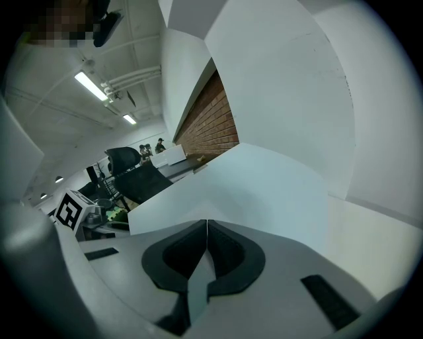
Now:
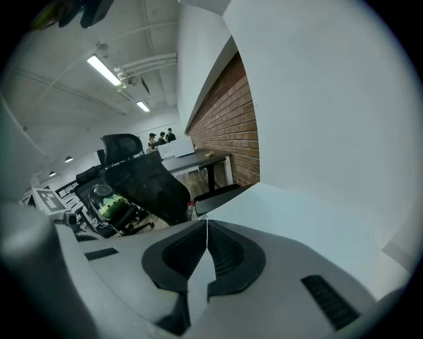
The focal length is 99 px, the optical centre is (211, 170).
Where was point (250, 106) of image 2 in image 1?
[230, 114]
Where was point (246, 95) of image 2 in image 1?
[227, 105]
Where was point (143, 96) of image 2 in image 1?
[129, 109]
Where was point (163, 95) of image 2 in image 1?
[148, 106]
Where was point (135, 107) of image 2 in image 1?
[122, 120]
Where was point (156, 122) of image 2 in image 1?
[142, 133]
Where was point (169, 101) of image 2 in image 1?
[155, 112]
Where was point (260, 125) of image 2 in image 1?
[238, 131]
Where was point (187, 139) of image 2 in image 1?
[178, 147]
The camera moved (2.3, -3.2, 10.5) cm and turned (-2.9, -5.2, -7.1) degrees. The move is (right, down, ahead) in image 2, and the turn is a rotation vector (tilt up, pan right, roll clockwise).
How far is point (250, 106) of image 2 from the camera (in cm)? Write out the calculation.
Same point in image 1: (230, 114)
Lens distortion: too large to triangulate
Estimated depth ≈ 52.1 cm
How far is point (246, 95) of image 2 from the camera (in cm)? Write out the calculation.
Same point in image 1: (227, 105)
Lens distortion: too large to triangulate
Estimated depth ≈ 51.3 cm
